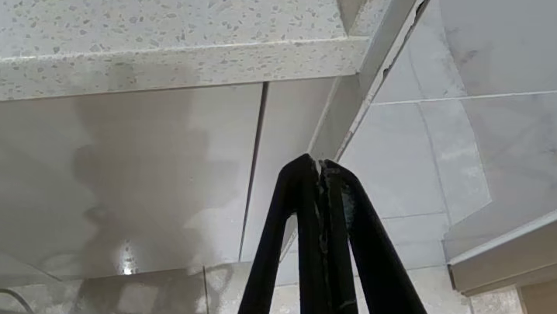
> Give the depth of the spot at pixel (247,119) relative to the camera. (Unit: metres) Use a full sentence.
Measured from the camera, the spot at pixel (247,119) is 0.395 metres away.
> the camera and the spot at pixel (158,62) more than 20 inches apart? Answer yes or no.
No
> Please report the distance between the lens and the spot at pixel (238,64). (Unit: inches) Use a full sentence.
The range from the camera to the spot at pixel (238,64) is 11.3 inches.
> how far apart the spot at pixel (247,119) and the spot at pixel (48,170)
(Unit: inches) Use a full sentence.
Going straight from the spot at pixel (247,119) to the spot at pixel (48,170) covers 7.5 inches.
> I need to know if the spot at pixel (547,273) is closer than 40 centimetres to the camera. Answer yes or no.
No
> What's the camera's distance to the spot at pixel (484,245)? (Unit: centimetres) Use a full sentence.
From the lens, the spot at pixel (484,245) is about 90.3 centimetres away.
